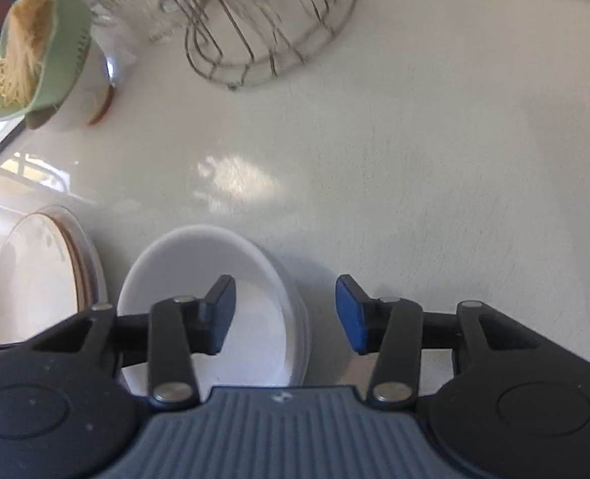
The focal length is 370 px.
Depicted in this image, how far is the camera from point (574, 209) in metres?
0.17

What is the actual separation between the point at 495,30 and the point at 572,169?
0.11 m

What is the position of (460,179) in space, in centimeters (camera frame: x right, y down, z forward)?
(9.6, -3.3, 19.8)

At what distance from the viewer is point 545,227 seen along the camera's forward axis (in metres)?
0.17

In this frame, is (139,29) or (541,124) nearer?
(541,124)

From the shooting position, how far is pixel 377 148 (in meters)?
0.22

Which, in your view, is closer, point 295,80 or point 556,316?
point 556,316

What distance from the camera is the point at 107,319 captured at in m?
0.08

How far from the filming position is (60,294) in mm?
302

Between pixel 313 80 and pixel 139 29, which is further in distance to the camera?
pixel 139 29

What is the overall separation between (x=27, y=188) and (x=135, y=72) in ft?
0.72

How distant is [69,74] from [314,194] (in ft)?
0.79

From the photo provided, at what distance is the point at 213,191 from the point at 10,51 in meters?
0.23

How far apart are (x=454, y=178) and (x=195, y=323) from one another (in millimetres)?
168

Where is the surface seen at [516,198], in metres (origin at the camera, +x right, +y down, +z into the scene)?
(0.125, -0.020, 0.183)

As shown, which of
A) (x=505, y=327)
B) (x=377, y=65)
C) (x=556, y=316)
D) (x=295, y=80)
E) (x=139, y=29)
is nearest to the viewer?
(x=505, y=327)

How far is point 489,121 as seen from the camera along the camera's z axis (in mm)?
195

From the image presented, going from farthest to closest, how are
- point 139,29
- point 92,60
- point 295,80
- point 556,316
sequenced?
point 139,29, point 92,60, point 295,80, point 556,316

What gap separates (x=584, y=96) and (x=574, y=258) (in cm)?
10.3

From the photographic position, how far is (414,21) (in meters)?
0.22

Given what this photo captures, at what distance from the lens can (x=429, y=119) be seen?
0.690 feet

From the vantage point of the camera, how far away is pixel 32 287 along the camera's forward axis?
316 millimetres

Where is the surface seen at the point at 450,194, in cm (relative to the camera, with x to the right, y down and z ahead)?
(8.9, -2.4, 19.9)
